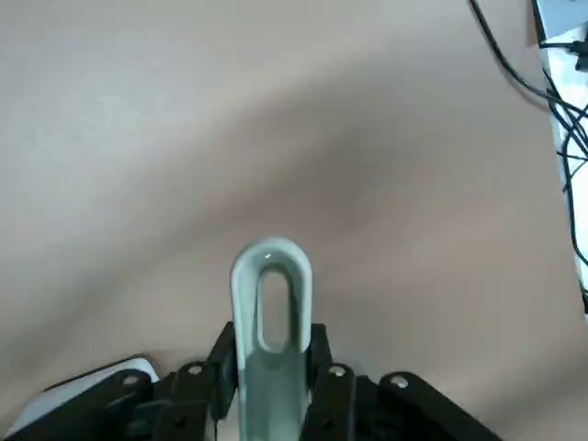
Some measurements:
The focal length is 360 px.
Q: distance camera the surface at <111, 222>
Give it in cm. Format: JSON
A: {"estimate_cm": 37.3}
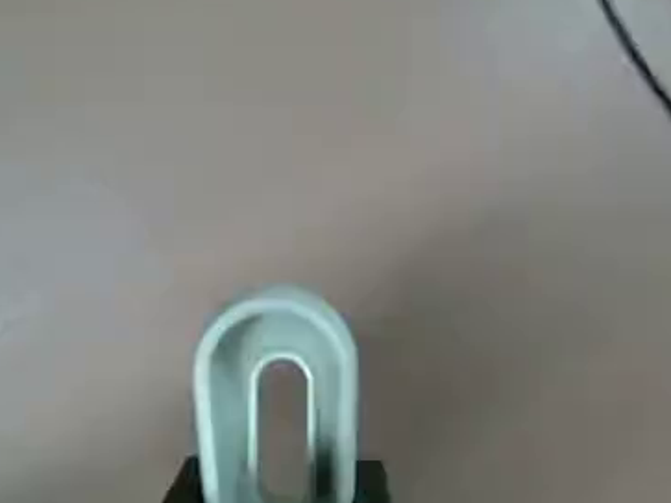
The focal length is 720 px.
Q: distance camera the surface at <342, 463>
Give it in cm. Format: JSON
A: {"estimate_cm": 13.6}
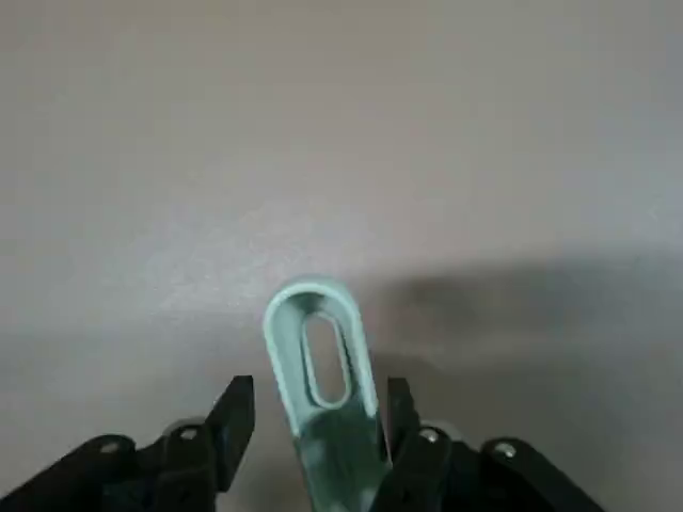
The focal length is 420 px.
Q: distance camera the surface at <432, 18>
Give it in cm. Format: JSON
A: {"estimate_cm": 23.0}
